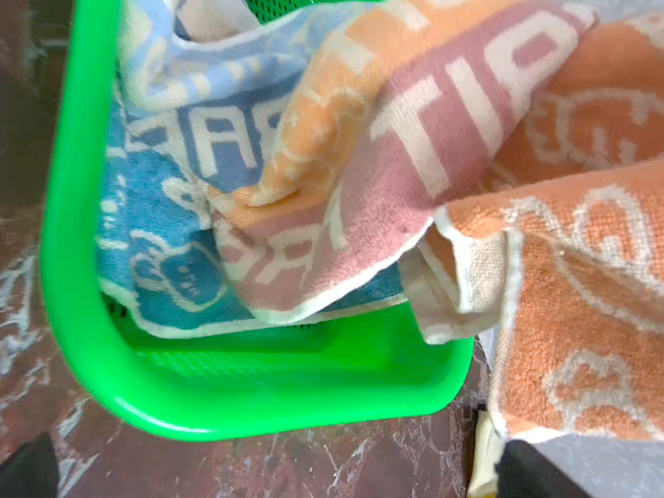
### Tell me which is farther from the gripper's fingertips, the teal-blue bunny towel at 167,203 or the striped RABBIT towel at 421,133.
teal-blue bunny towel

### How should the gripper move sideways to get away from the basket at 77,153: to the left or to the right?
right

